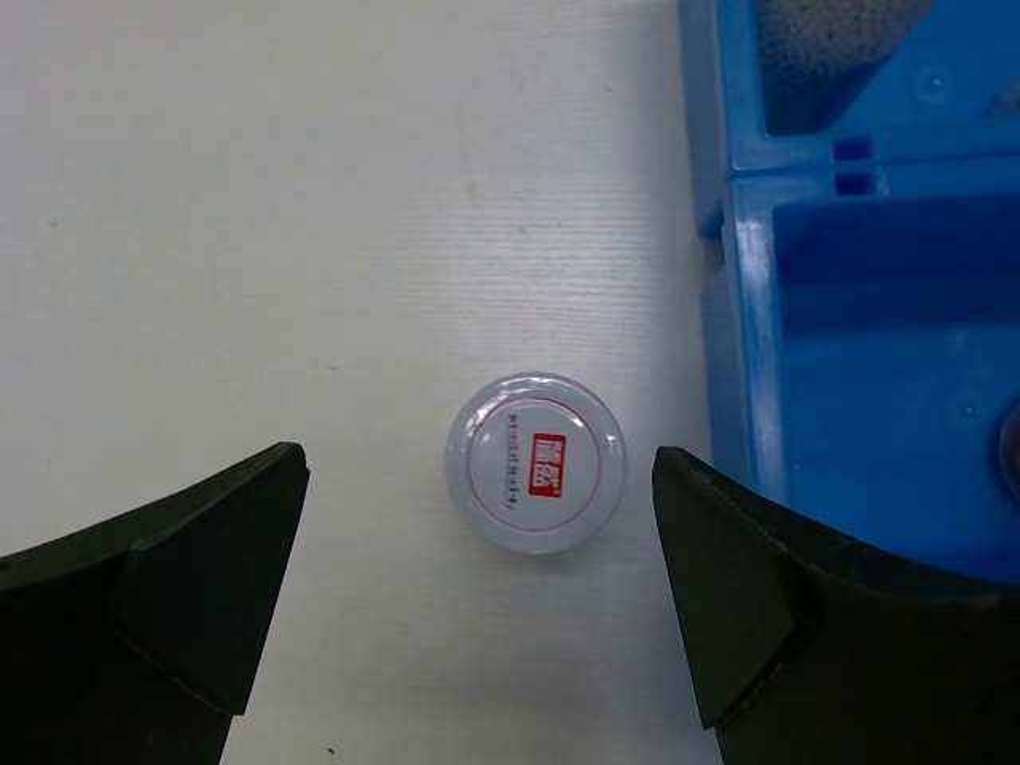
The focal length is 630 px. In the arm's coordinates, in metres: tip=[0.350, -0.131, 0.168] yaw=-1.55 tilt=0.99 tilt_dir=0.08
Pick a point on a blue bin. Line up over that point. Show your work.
Blue bin: at (921, 104)
Where the gripper would land: (498, 458)
Gap right in the image: about 0.189 m
Gap up in the image: about 0.163 m
Image right, in the arm's axes = (cos(yaw), sin(yaw)) = (cos(-1.55), sin(-1.55)) = (0.021, -1.000)
Image up, in the arm's axes = (-sin(yaw), cos(yaw)) = (1.000, 0.021)
Move = gap right * image right + gap up * image up = 0.189 * (0.021, -1.000) + 0.163 * (1.000, 0.021) = (0.167, -0.186) m
Goal = tip + move = (0.350, -0.131) + (0.167, -0.186) = (0.517, -0.317) m
Length of the move = sqrt(0.167^2 + (-0.186)^2) = 0.250 m
Lined up before the move (within 0.02 m)? 0.250 >= 0.02, so no
